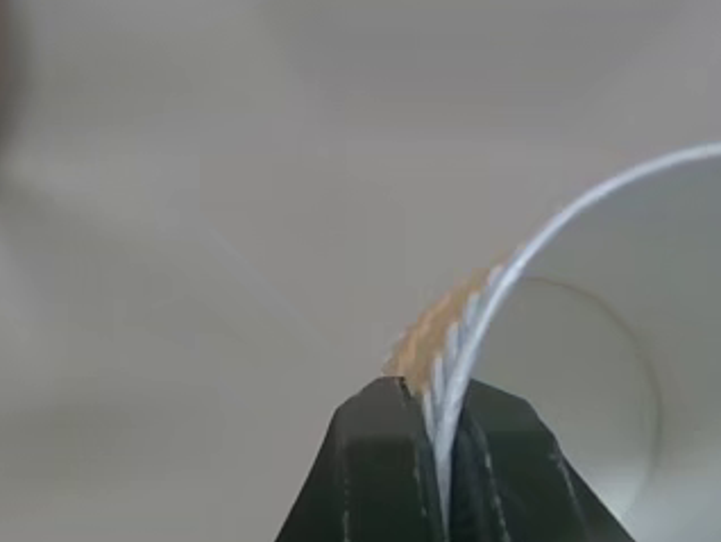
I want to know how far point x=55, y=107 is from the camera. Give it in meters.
I'd estimate 0.232 m.
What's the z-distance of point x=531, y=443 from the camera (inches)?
I'd say 2.9 in.
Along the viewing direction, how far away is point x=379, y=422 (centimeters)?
Looks like 7.8 cm.
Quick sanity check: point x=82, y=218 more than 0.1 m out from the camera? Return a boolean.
True
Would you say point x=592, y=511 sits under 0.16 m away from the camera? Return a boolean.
True
